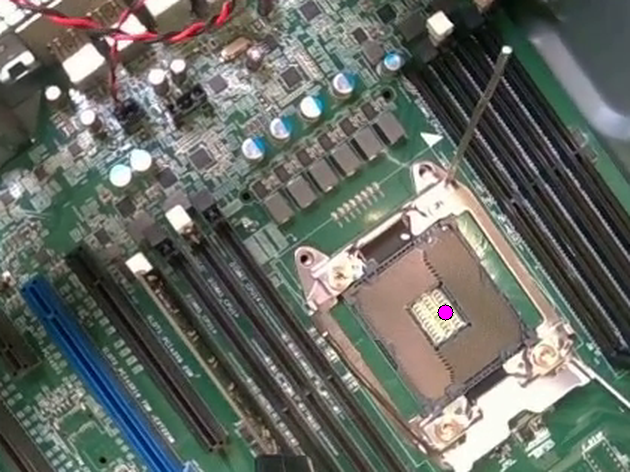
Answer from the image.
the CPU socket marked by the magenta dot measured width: 78mm.
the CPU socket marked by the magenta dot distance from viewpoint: 227mm.
